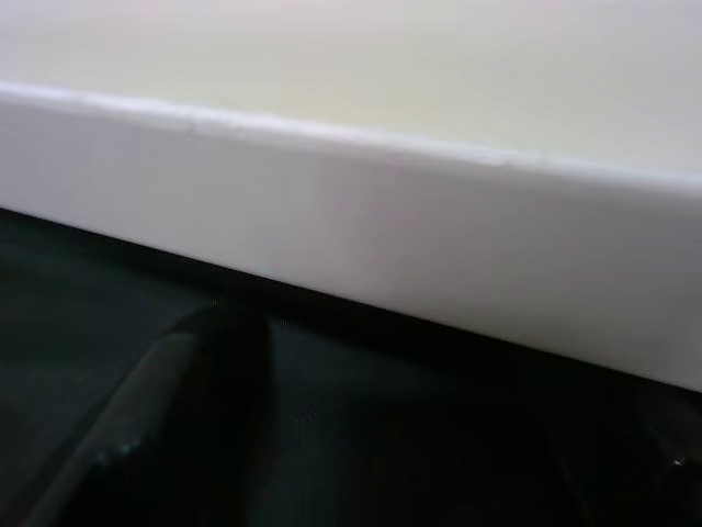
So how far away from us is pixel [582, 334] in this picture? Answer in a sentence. From where the picture was taken, pixel [582, 334] is about 0.069 m away.
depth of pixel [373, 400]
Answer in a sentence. The distance from the camera to pixel [373, 400] is 0.088 m.
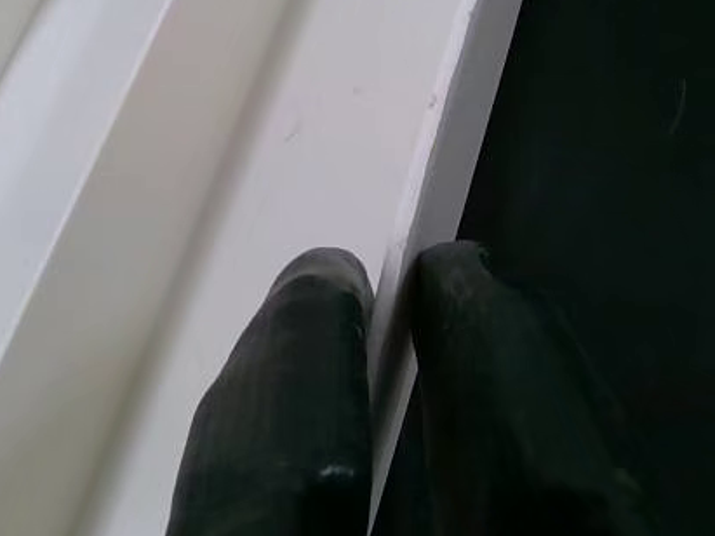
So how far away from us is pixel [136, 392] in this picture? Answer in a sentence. From where the picture was taken, pixel [136, 392] is about 0.147 m away.
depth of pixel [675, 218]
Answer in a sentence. The distance from the camera to pixel [675, 218] is 0.114 m.
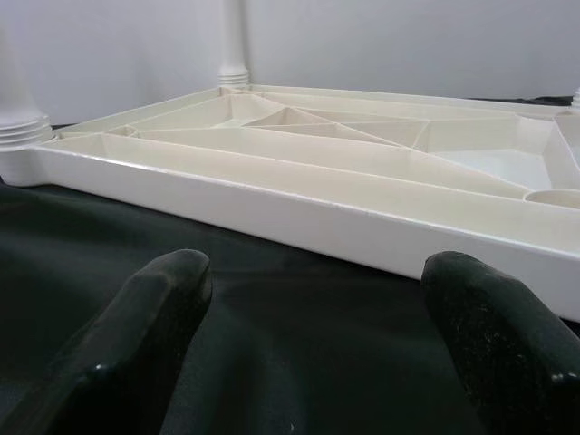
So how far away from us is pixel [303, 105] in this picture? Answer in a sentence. From where the picture was taken, pixel [303, 105] is about 0.521 m away.
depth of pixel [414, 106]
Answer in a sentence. The distance from the camera to pixel [414, 106] is 0.463 m.
